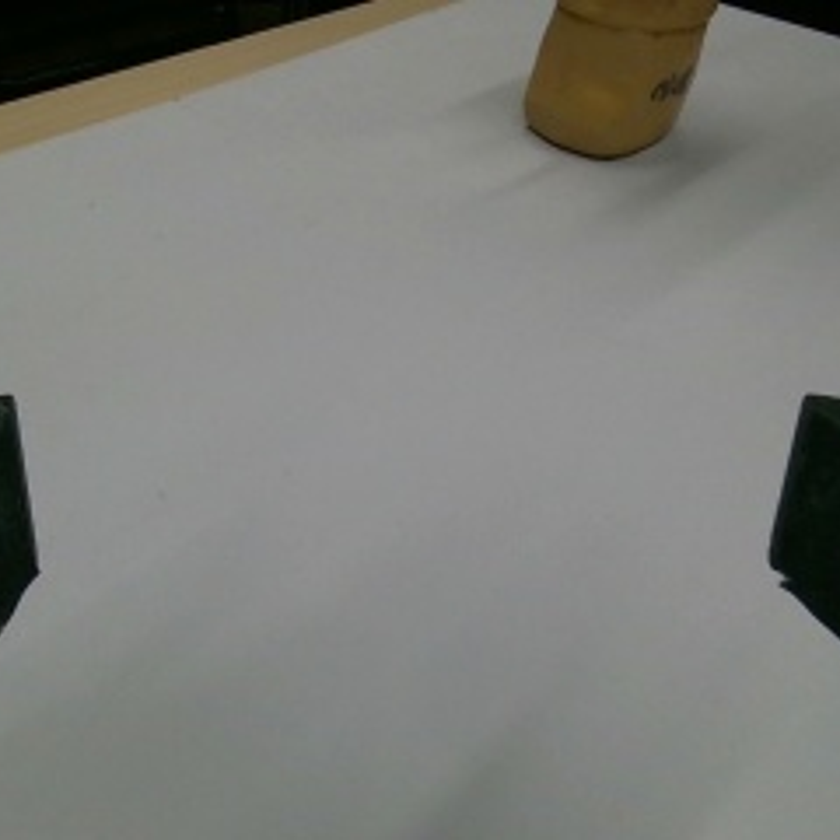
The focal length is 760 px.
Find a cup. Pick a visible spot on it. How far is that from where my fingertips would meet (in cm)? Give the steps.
Where the fingertips would meet: pixel (418, 434), depth ~ 11.2 cm
Cup: pixel (621, 43), depth ~ 33.6 cm
Ahead = object depth - fingertip depth = 33.6 - 11.2 = 22.4 cm
Right of the fingertips ~ 11.1 cm
Down from the fingertips ~ -17.0 cm
Distance = sqrt(ahead**2 + right**2 + down**2) = sqrt(22.4**2 + 11.1**2 + (-17.0)**2) = 30.2 cm
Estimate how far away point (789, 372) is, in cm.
26.8
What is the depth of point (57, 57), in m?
1.022
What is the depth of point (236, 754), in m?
0.170
